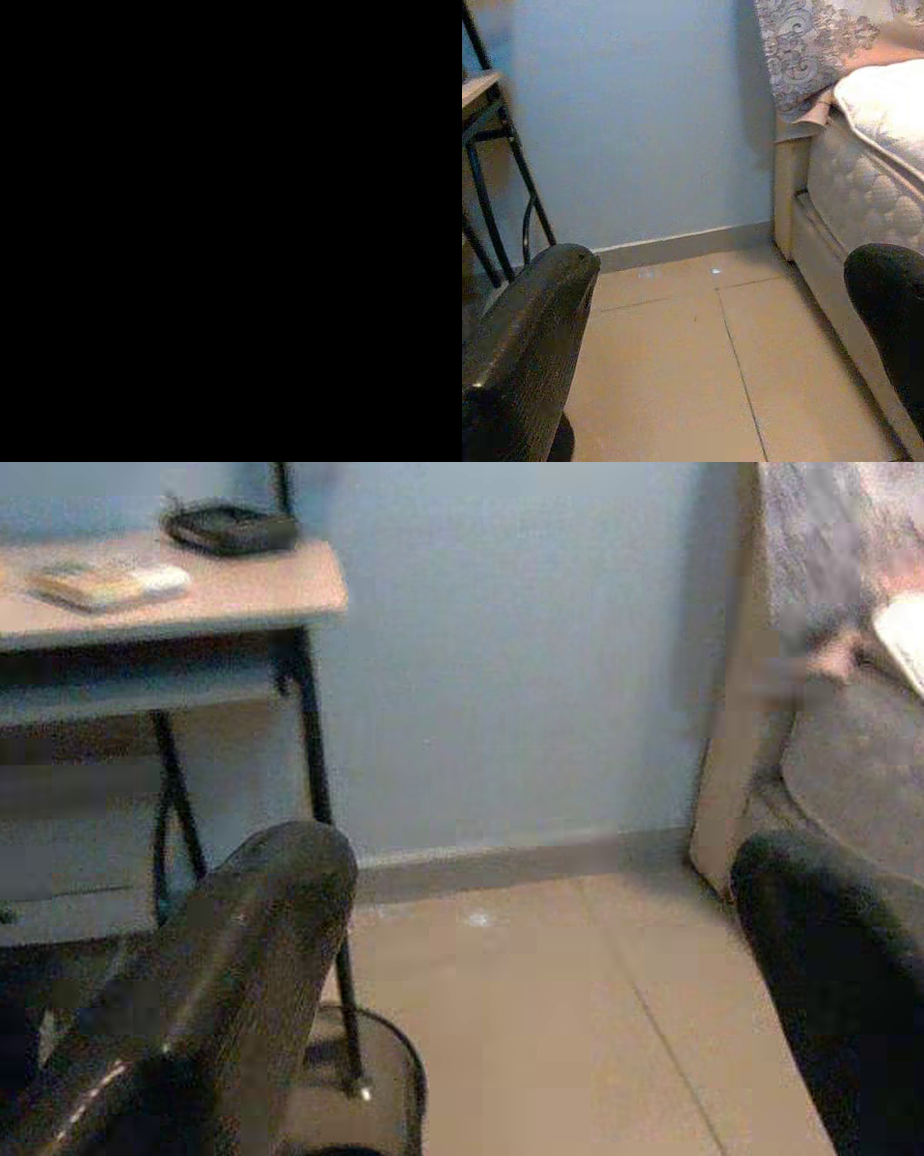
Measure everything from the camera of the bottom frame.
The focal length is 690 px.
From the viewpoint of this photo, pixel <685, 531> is 100.9 centimetres away.
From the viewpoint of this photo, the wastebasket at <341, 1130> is 86.6 centimetres away.
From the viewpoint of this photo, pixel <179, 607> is 56.9 centimetres away.
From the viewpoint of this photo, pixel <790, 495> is 85.8 centimetres away.
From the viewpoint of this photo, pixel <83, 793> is 97.3 centimetres away.
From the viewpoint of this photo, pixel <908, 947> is 6.5 centimetres away.
